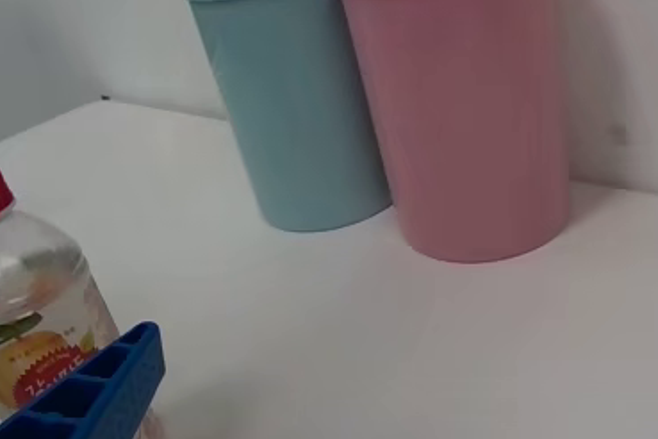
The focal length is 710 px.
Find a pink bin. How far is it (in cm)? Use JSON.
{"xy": [462, 99], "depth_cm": 48.7}
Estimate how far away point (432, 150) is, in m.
0.51
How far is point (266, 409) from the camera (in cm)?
44.3
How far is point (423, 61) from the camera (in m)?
0.48
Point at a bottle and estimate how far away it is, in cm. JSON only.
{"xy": [41, 311], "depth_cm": 33.8}
